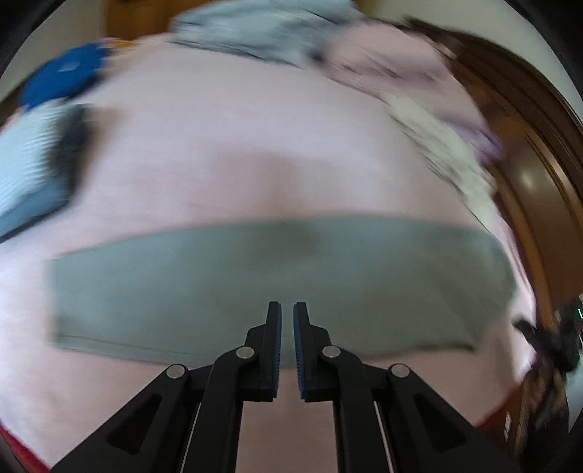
Looking at this photo, is the surface at <460, 198> farther from the camera than the surface at <444, 114>? No.
Along the viewing direction, how far away is the grey-green garment located at <277, 277> in millimetres? Use a full sentence. Not visible? Then just say 'N/A'. Seen from the camera, the grey-green garment located at <277, 277> lies at a depth of 210 mm.
Please report the distance between the lens and the surface at <254, 244>. Answer in millimetres. Use a full sentence. The camera is separated from the surface at <254, 244> by 220 mm.
If I'm looking through this camera, how far away is the pink bed cover located at <255, 153> in millimetres? Use a full sentence. Not visible? Then just say 'N/A'. Seen from the camera, the pink bed cover located at <255, 153> lies at a depth of 281 mm.
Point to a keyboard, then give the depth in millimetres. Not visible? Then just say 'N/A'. N/A
